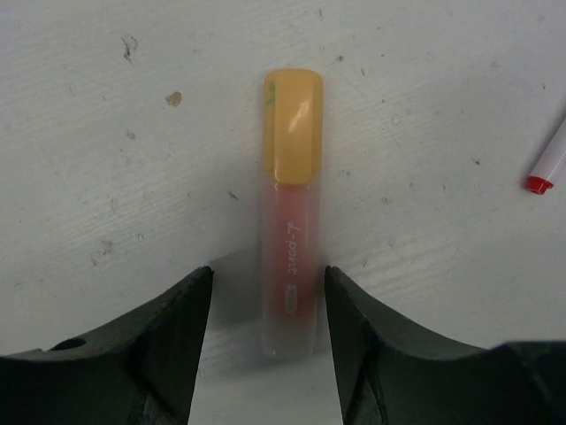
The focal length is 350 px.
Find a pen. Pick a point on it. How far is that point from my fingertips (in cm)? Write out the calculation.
Where the fingertips would meet: pixel (269, 272), depth ≈ 14.8 cm
Pen: pixel (292, 90), depth ≈ 12.9 cm
Forward = object depth − fingertip depth = 12.9 − 14.8 = -1.9 cm
Right of the fingertips ≈ 1.0 cm
Down from the fingertips ≈ -7.1 cm
Total distance = √(forward² + right² + down²) = √((-1.9)² + 1.0² + (-7.1)²) = 7.4 cm
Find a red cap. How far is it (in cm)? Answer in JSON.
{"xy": [535, 185], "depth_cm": 14.6}
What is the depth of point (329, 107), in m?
0.14
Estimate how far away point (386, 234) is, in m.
0.15
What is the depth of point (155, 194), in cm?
14.7
